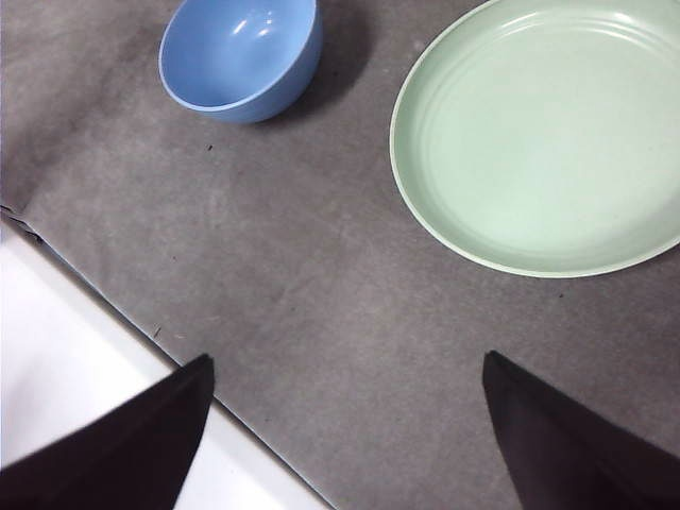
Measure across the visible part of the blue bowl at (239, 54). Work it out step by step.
Real span ≈ 12.8 cm
Edges: (158, 61), (318, 61)
Span in pixels = 318 − 158 = 160 px
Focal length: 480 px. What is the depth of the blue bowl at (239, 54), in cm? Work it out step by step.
Depth = focal length × real span ÷ span in pixels = 480 × 12.8 ÷ 160 = 38.4 cm
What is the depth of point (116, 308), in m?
0.393
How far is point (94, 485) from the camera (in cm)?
7.5
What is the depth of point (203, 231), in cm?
38.4
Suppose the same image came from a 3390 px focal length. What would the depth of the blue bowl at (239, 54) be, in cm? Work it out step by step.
Depth = focal length × real span ÷ span in pixels = 3390 × 12.8 ÷ 160 = 271.2 cm
